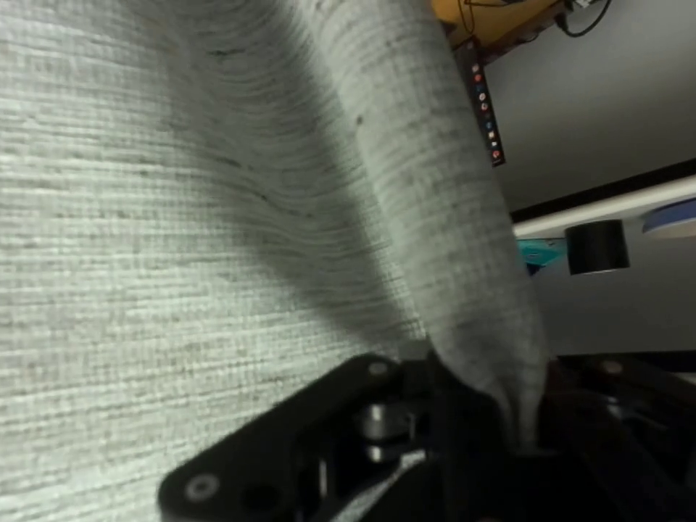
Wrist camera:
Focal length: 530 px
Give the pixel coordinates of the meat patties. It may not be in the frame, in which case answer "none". none
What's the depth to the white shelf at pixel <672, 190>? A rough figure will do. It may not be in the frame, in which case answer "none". 0.9 metres
